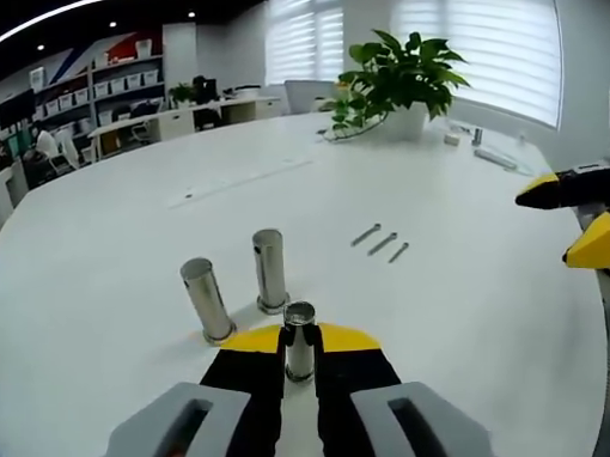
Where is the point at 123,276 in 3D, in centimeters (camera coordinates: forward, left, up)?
(20.8, 18.4, -5.3)

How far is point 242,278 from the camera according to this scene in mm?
220

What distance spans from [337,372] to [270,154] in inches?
20.77

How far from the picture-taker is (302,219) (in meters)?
0.307

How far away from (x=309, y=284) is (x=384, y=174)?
0.308 metres

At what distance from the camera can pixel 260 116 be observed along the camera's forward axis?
292.1cm

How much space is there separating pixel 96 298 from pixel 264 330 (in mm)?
201

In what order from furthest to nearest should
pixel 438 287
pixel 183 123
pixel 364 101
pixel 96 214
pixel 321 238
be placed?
pixel 183 123, pixel 364 101, pixel 96 214, pixel 321 238, pixel 438 287

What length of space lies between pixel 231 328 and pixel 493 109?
240.6cm

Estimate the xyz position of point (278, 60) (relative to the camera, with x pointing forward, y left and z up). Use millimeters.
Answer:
(3427, 411, 2706)

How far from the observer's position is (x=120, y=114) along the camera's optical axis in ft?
11.009

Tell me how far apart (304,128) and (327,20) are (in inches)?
114.47

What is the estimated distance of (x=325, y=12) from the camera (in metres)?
2.454

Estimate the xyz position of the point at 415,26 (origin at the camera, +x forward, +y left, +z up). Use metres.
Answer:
(1.726, -1.129, 1.956)

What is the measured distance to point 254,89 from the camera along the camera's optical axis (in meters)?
3.215

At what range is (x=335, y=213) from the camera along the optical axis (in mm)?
320

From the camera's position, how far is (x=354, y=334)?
0.095 m

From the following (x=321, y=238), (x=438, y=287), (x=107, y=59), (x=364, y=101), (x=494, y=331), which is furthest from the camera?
(x=107, y=59)

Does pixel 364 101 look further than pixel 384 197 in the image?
Yes

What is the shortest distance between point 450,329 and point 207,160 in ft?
1.778

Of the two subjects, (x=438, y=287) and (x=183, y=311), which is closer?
(x=183, y=311)

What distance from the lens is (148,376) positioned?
0.417 ft

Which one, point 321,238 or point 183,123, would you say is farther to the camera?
point 183,123
